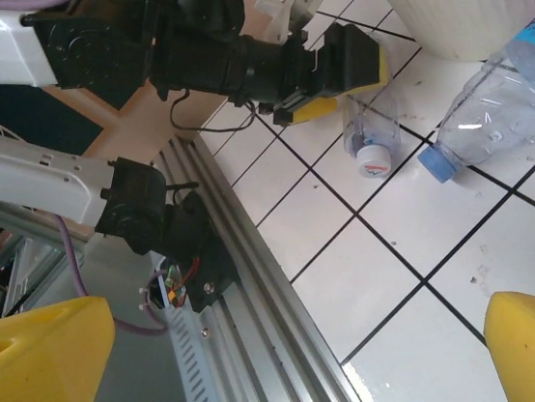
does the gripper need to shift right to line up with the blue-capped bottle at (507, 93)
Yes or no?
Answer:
yes
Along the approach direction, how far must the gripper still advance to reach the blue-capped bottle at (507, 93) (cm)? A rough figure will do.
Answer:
20cm
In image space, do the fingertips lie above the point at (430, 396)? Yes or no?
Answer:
yes
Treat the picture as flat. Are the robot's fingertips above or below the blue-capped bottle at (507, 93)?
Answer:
below
